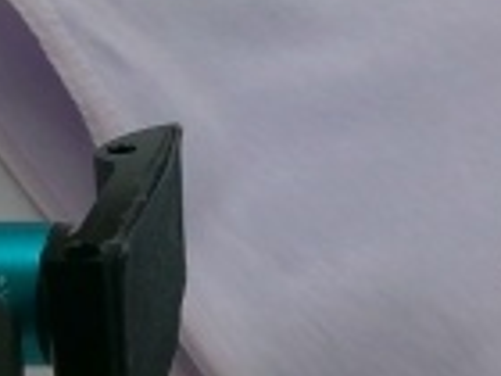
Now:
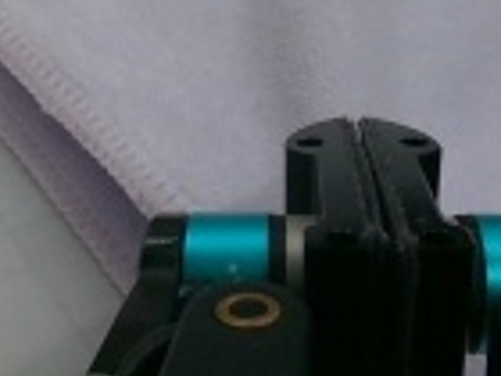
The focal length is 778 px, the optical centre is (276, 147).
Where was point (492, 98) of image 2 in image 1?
out of view
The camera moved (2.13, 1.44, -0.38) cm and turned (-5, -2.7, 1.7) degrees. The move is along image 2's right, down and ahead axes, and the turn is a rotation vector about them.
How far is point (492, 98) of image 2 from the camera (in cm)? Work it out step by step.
Match in image 1: out of view, so can't triangulate
Depth ≈ 18.6 cm
